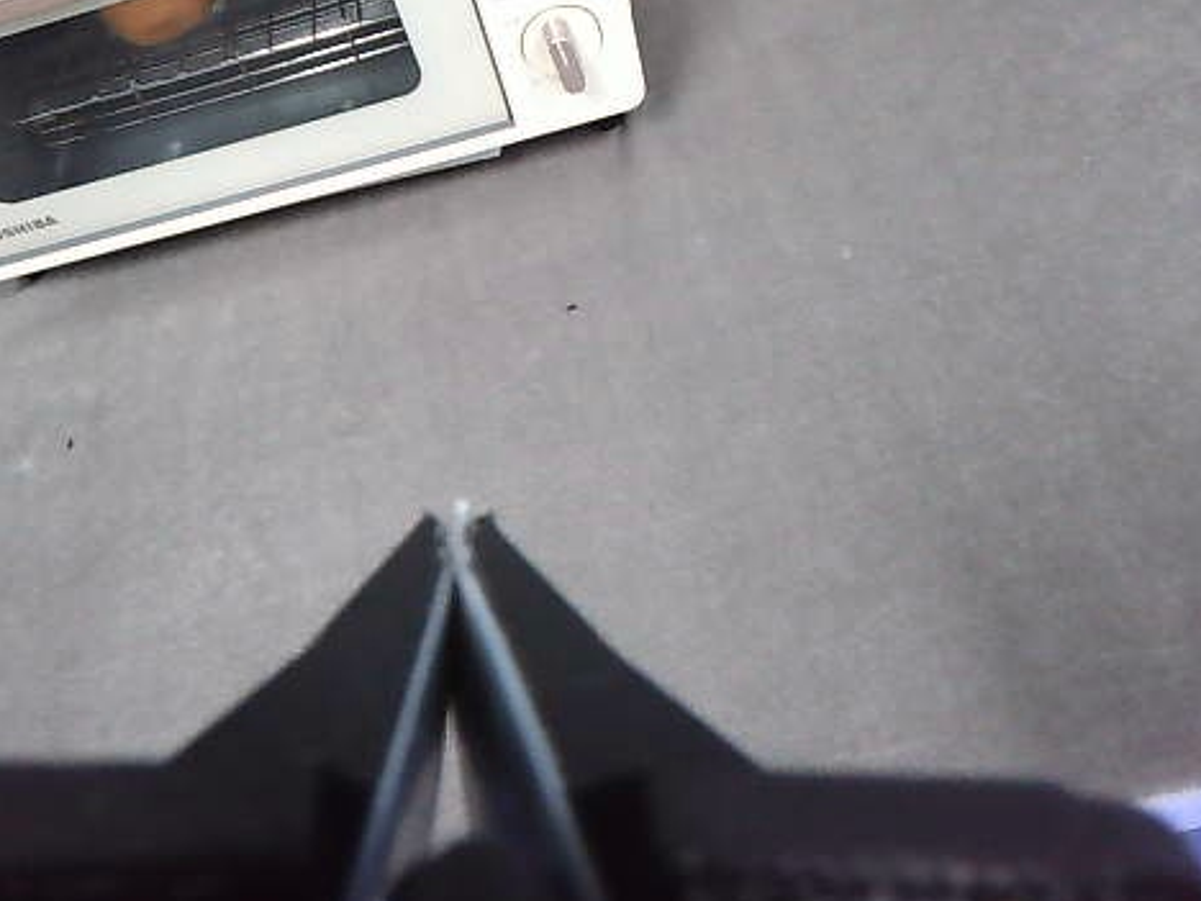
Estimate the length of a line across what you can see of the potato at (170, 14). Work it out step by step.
Physical size ≈ 4.6 cm
Opposite edges: (114, 32), (214, 1)
Size in pixels = √((214 - 114)² + (32 - 1)²) = 105 px
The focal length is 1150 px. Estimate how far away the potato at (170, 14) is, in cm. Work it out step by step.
Distance = focal length · physical size / size in pixels = 1150 · 4.6 / 105 = 50.4 cm
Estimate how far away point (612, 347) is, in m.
0.507
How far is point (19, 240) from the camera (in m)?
0.584
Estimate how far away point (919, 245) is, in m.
0.498
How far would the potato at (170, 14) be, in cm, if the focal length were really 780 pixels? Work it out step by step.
Distance = focal length · physical size / size in pixels = 780 · 4.6 / 105 = 34.2 cm
